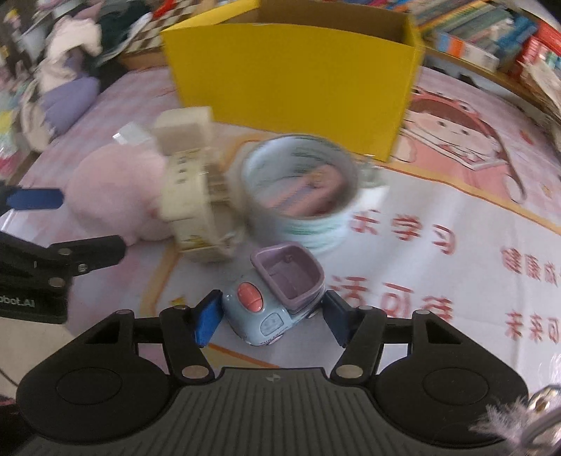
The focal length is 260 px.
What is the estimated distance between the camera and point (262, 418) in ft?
0.137

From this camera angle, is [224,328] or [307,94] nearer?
[224,328]

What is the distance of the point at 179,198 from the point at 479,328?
0.221 meters

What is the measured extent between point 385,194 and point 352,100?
0.276ft

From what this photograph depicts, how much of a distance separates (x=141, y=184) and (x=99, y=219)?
0.141ft

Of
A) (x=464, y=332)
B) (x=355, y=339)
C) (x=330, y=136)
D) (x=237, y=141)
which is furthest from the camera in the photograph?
(x=237, y=141)

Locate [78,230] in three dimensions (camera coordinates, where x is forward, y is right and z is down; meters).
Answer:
(0.211, -0.194, -0.002)

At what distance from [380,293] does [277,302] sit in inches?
3.45

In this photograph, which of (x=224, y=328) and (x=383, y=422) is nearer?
(x=383, y=422)

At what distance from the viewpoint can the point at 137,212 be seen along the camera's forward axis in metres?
0.156

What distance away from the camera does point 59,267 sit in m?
0.089

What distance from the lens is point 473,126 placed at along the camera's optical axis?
0.264m

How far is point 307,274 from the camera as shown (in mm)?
126

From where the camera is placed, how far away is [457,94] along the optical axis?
12.28 inches

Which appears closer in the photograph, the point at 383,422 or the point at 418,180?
the point at 383,422

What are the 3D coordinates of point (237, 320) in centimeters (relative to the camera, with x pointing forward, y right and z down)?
(11.7, -1.6, 4.1)

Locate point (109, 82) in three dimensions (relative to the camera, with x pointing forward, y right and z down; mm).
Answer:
(393, -330, -307)

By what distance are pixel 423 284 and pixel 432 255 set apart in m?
0.027

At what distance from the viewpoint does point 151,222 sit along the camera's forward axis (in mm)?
164

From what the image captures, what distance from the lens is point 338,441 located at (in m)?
0.035

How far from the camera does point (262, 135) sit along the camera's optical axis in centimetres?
25.4

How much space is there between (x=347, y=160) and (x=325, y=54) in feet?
0.278

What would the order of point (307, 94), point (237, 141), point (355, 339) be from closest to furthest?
point (355, 339), point (307, 94), point (237, 141)
